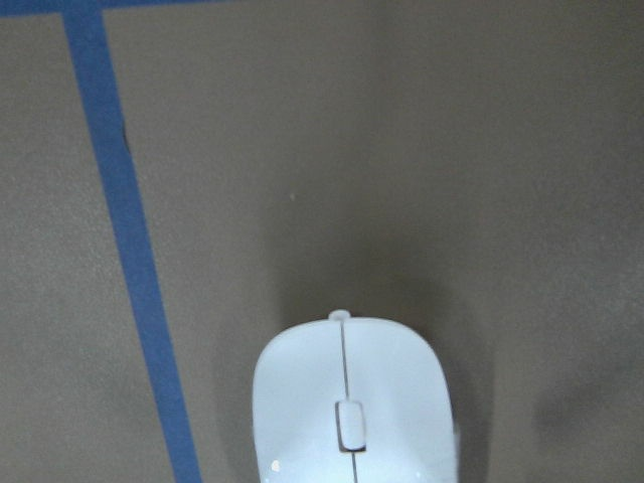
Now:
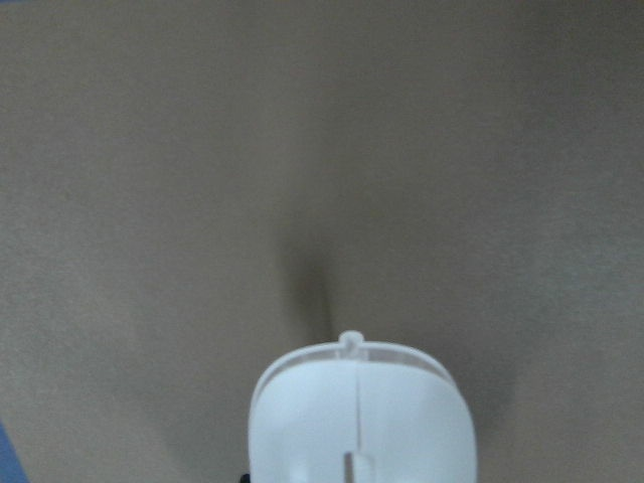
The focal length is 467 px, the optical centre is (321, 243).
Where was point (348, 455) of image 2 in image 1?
moved
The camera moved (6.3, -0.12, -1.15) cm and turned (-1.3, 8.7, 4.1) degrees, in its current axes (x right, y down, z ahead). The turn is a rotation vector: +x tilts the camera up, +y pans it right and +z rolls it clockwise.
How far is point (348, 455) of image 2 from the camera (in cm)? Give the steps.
Same point in image 1: it moved, so can't triangulate
Depth ≈ 13.0 cm
